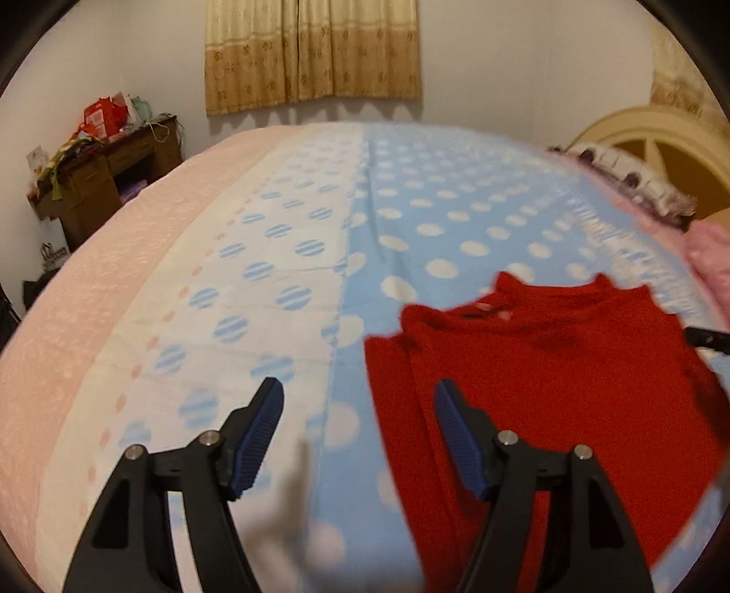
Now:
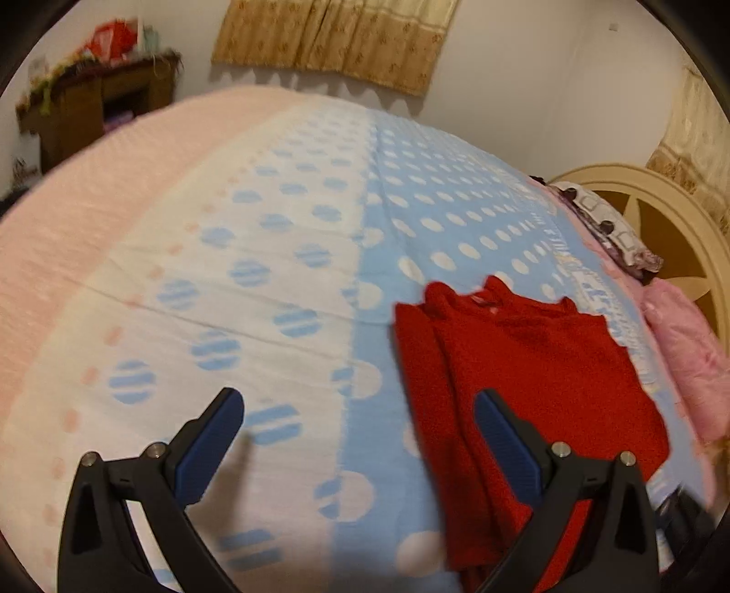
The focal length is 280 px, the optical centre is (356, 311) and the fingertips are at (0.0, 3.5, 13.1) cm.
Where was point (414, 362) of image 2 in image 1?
[389, 400]
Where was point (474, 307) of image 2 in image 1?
[470, 320]
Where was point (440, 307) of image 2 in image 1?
[415, 333]
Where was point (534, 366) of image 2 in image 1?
[561, 375]
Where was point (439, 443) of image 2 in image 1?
[416, 487]
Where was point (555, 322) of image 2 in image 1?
[586, 312]
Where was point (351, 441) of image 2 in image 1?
[322, 494]
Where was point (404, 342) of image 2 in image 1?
[377, 379]
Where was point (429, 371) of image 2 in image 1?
[407, 409]
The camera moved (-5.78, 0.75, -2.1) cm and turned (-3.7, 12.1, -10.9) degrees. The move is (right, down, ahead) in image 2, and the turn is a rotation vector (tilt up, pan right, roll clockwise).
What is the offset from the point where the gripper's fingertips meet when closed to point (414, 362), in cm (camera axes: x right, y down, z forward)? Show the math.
In image 1: (389, 400)
Lens distortion: small
Corrected for the turn = (389, 400) rotated by (3.7, -12.1, 10.9) degrees = (314, 380)
Disparity in x = 314 - 414 = -100 px
Pixels from centre = 314 - 356 = -42 px
Depth = (focal length * move right - pixels from centre * move ahead) / disparity = (280 * (-5.78) - (-42) * (-2.1)) / (-100) = (-1618.4 - 88.2) / (-100) = -1706.6 / (-100) = 17.1 cm
Right of the camera = (x - centre x) * depth / focal length = (414 - 356) * 17.1 / 280 = 3.5 cm
Down from the camera = (y - centre y) * depth / focal length = (362 - 311) * 17.1 / 280 = 3.1 cm
From the fingertips = (right, down, depth) - fingertips = (3.5, 3.1, 17.1) - (0.0, 3.5, 13.1) = (3.5, -0.4, 4.0) cm
If I closed now, would that point be between the fingertips? no
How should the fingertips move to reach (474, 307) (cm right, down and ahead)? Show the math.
In image 1: (470, 320)
Lens distortion: small
Corrected for the turn = (470, 320) rotated by (3.7, -12.1, 10.9) degrees = (404, 317)
Disparity in x = 404 - 474 = -70 px
Pixels from centre = 404 - 356 = 48 px
Depth = (focal length * move right - pixels from centre * move ahead) / disparity = (280 * (-5.78) - 48 * (-2.1)) / (-70) = (-1618.4 - (-100.8)) / (-70) = -1517.6 / (-70) = 21.7 cm
Right of the camera ≈ 9.8 cm
Down from the camera ≈ -0.4 cm
From the fingertips = (right, down, depth) - fingertips = (9.8, -0.4, 21.7) - (0.0, 3.5, 13.1) = (9.8, -3.9, 8.6) cm
If I closed now, would that point be between the fingertips? no
